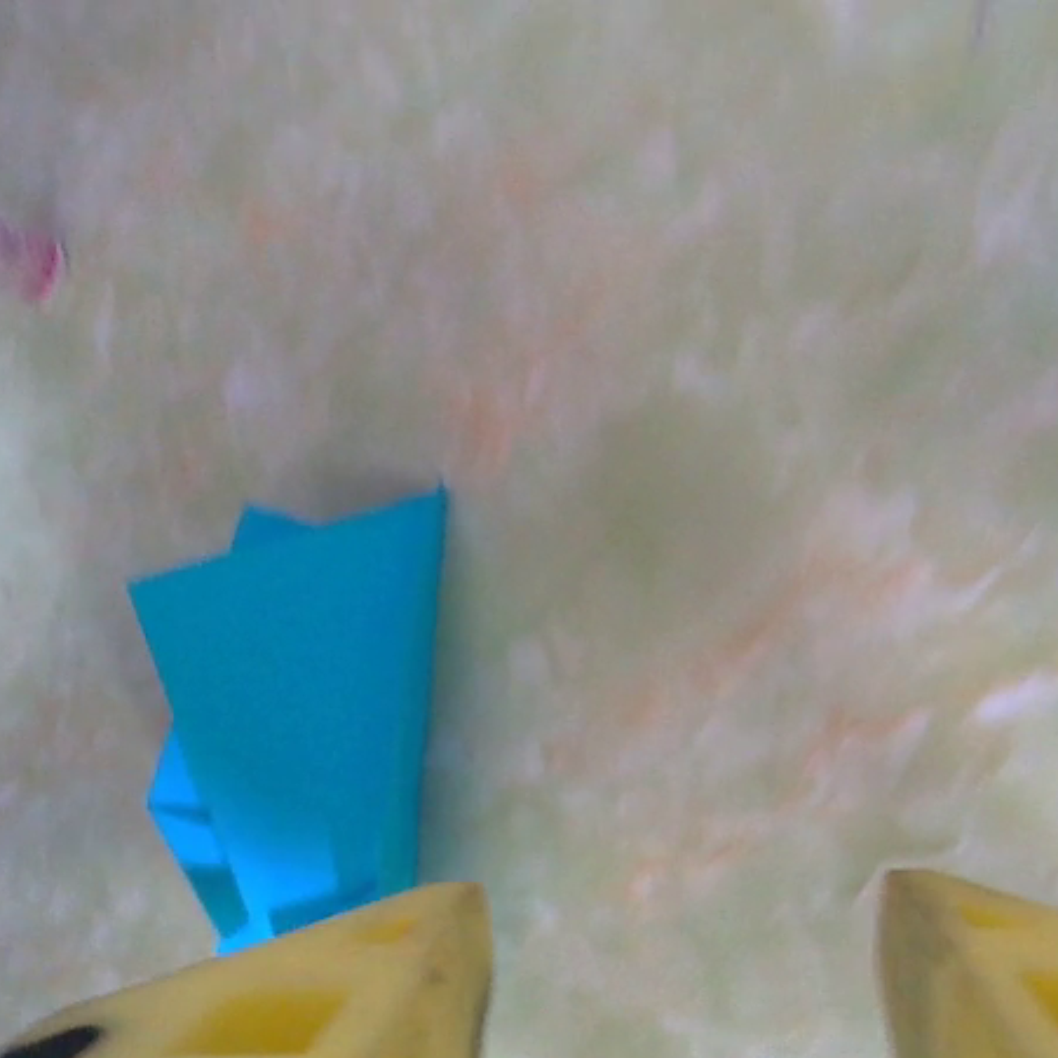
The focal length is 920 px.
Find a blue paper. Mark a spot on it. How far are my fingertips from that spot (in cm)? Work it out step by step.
Where the fingertips would meet: at (685, 922), depth ~ 9.3 cm
Blue paper: at (289, 643), depth ~ 24.1 cm
Forward = object depth - fingertip depth = 24.1 - 9.3 = 14.8 cm
Right of the fingertips ~ -10.2 cm
Down from the fingertips ~ -1.5 cm
Straight-line distance = sqrt(forward**2 + right**2 + down**2) = sqrt(14.8**2 + (-10.2)**2 + (-1.5)**2) = 18.0 cm
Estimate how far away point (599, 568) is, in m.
0.24
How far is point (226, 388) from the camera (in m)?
0.33
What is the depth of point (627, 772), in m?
0.23
